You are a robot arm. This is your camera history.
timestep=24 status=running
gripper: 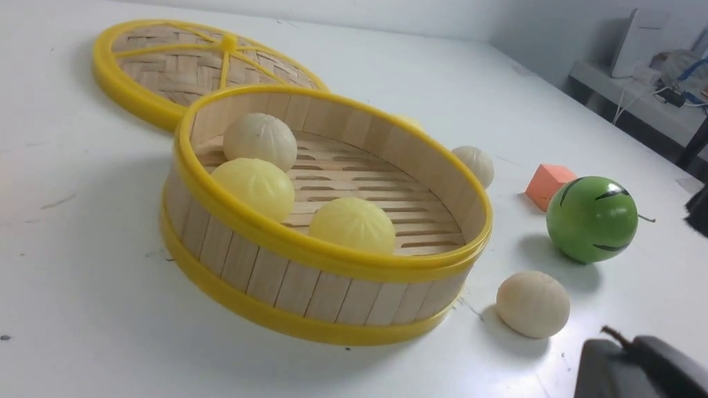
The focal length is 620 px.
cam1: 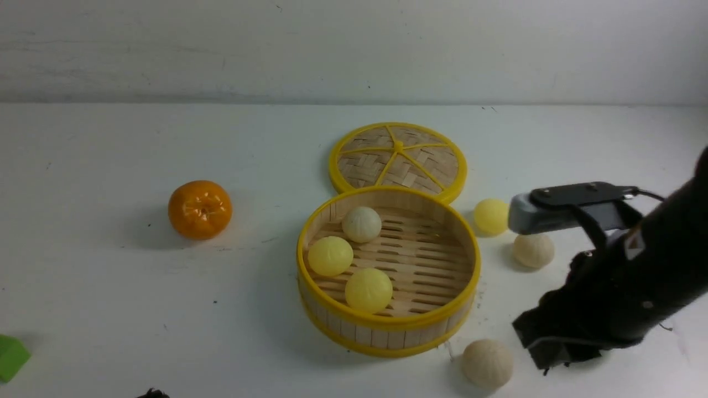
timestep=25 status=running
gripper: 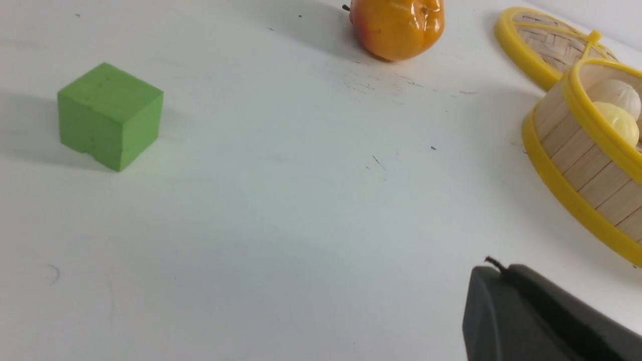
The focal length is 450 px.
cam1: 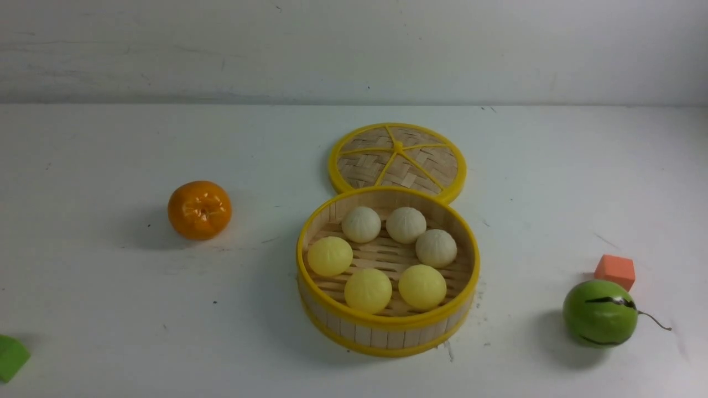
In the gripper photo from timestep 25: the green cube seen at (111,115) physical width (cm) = 5
